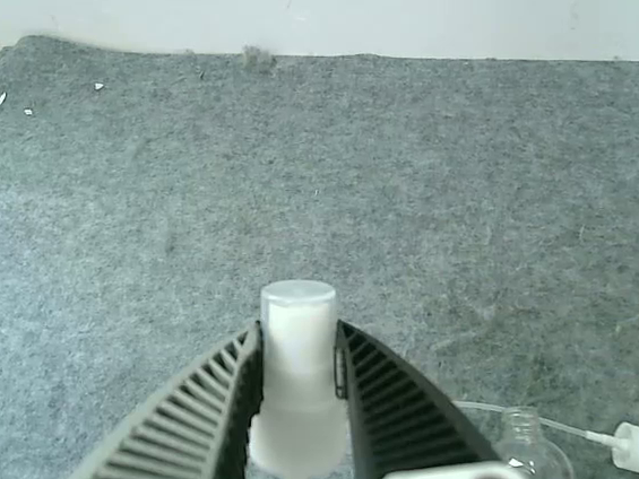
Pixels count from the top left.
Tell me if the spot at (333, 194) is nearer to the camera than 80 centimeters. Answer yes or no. Yes.
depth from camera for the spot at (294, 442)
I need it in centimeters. Depth: 13.2 centimeters.
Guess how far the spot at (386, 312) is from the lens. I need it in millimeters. I'd estimate 341 millimeters.
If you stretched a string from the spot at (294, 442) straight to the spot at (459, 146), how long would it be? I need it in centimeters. Just about 33.1 centimeters.
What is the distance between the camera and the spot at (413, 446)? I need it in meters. The depth is 0.088 meters.
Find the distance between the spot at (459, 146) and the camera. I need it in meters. It's 0.414 meters away.
